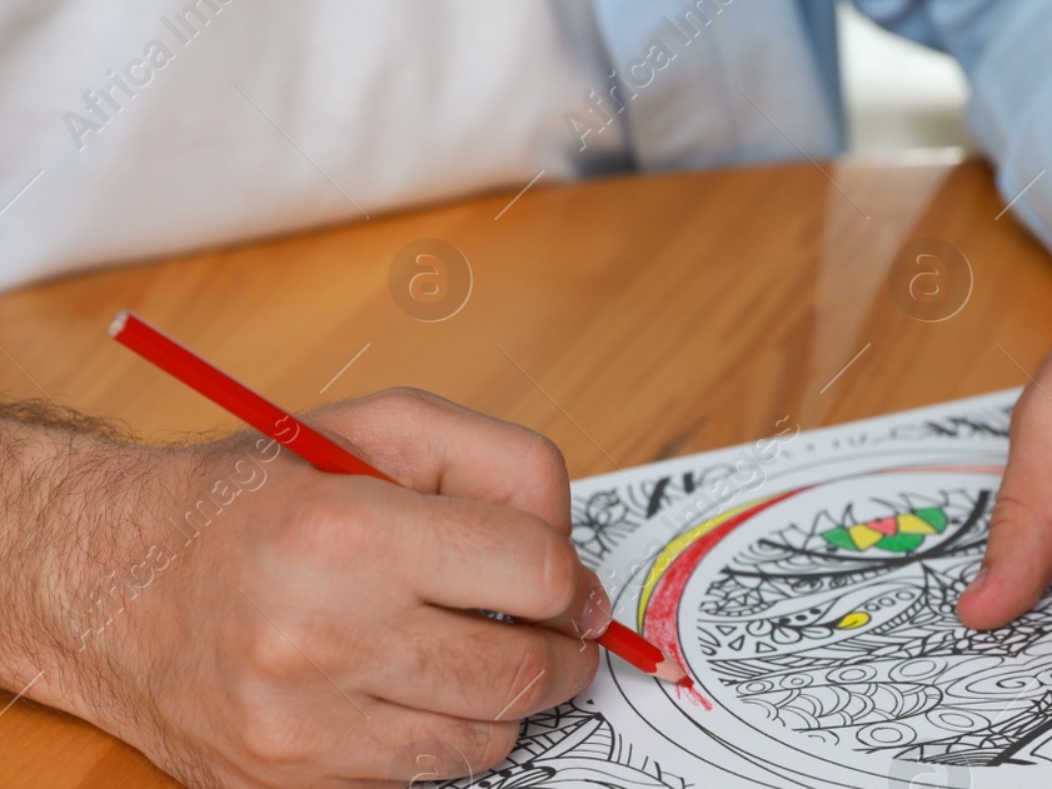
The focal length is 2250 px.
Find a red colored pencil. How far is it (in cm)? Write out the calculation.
Location: (319, 448)
Edges: (110, 320), (679, 677)
Size in pixels = √((679 - 110)² + (677 - 320)²) = 672 px
Real size ≈ 14.5 cm
Distance from the camera = focal length × real size / size in pixels = 2250 × 14.5 / 672 = 48.5 cm
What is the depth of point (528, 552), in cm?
47.6
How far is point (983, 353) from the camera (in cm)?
66.2
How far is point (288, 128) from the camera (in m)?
0.729
